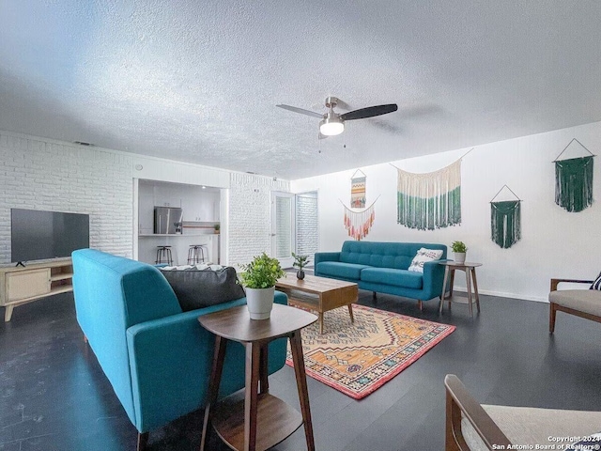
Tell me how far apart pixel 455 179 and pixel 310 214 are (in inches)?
154

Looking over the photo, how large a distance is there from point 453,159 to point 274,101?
3577 mm

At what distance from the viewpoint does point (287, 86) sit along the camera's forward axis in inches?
109

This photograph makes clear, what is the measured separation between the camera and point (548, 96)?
2953 millimetres

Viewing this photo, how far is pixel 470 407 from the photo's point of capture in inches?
32.5

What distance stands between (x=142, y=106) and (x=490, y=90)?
374cm

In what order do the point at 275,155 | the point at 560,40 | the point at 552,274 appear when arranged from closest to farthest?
1. the point at 560,40
2. the point at 552,274
3. the point at 275,155

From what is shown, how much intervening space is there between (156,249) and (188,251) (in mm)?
837

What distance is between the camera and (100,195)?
16.3 feet

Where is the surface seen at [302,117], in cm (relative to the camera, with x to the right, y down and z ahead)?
(3, -136, 354)

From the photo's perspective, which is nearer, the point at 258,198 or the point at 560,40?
the point at 560,40

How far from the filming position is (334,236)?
22.7 ft

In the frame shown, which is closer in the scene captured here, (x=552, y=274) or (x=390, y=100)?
(x=390, y=100)

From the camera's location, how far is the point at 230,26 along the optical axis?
1951mm

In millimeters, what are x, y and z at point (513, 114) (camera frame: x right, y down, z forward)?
(2597, -1359, 3416)

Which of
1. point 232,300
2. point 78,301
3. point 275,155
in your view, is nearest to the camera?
point 232,300

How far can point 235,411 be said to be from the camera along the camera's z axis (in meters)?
1.54

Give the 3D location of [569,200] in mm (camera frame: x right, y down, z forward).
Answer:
(3717, -344, 3865)

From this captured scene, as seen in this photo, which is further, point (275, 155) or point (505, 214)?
point (275, 155)

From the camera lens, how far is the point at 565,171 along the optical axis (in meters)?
3.90

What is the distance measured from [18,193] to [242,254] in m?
4.13

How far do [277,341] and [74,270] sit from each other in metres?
2.21

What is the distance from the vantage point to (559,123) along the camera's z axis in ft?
12.2
